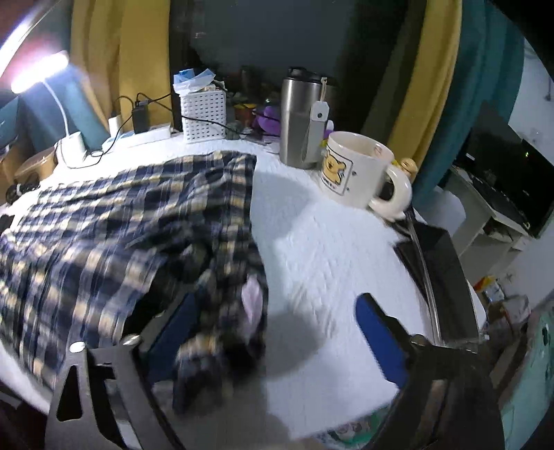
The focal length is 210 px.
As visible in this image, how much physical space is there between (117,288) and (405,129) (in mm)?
662

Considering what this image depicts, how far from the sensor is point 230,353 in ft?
0.413

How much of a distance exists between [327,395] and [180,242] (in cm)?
17.4

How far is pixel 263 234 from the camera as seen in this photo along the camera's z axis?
9.15 inches

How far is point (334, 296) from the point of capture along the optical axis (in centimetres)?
18.5

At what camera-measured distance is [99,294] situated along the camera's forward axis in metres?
0.118

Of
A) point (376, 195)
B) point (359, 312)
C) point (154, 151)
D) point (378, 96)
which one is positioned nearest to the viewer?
point (359, 312)

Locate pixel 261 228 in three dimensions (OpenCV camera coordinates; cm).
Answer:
(-1.5, -1.0, 23.9)

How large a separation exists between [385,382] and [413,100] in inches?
23.91

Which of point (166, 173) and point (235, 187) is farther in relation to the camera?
point (166, 173)

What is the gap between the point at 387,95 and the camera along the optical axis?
0.453m

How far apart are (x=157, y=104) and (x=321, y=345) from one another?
0.578 meters

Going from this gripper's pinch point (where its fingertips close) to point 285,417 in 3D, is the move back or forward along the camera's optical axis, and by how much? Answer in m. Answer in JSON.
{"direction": "back", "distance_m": 0.019}

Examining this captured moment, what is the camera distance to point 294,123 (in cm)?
28.8

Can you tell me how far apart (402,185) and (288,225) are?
150 millimetres

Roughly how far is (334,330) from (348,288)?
46 millimetres

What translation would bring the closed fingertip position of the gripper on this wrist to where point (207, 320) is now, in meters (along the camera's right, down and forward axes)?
(-0.048, 0.021, 0.004)

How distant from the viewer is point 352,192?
266 mm

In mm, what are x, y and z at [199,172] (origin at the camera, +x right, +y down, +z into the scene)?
(-103, -87, 268)

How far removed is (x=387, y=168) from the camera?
23.3cm

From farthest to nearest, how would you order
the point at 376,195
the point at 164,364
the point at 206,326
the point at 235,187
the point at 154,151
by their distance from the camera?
the point at 154,151, the point at 376,195, the point at 235,187, the point at 206,326, the point at 164,364

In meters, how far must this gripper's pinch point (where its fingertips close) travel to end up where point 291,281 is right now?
0.065

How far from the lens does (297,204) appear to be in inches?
10.84

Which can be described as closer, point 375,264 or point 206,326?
point 206,326

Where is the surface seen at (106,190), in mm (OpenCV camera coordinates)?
(-261, -72, 248)

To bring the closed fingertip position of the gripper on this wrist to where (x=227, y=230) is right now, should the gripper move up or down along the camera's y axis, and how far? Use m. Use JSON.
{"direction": "up", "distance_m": 0.042}

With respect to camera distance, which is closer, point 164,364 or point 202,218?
point 164,364
